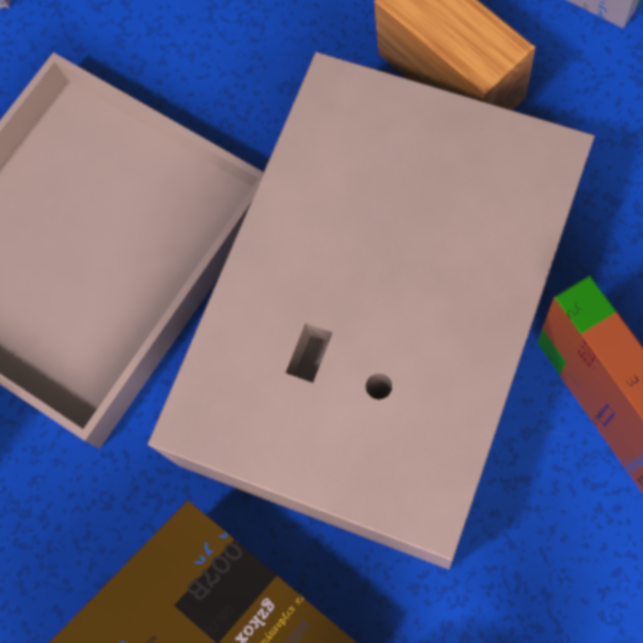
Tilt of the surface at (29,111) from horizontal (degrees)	90
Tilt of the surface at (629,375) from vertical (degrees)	90
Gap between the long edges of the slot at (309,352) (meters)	0.013
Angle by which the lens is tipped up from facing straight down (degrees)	16
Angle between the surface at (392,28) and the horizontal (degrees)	90
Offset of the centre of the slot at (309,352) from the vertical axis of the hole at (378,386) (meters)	0.033
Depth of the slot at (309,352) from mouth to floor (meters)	0.022
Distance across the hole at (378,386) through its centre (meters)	0.011
